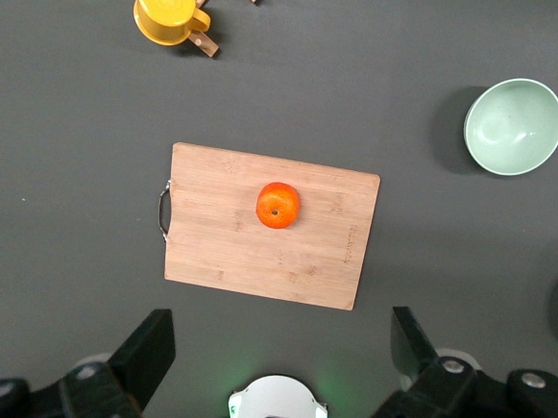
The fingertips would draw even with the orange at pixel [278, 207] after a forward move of 38.3 cm.
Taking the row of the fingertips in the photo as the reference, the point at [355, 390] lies below it.
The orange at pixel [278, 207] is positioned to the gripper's left.
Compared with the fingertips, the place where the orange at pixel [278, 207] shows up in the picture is higher.
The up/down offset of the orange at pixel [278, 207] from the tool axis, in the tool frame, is 0.6 cm up.
